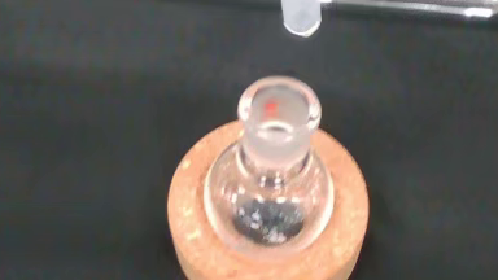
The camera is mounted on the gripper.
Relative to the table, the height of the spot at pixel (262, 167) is 0.061 metres.
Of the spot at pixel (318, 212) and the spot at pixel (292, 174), the spot at pixel (292, 174) is higher.
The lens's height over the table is 0.302 metres.
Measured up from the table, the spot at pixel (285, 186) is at 0.050 metres.
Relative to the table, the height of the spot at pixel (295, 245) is 0.030 metres.
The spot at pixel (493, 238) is 0.000 metres above the table.
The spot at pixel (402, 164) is 0.000 metres above the table.
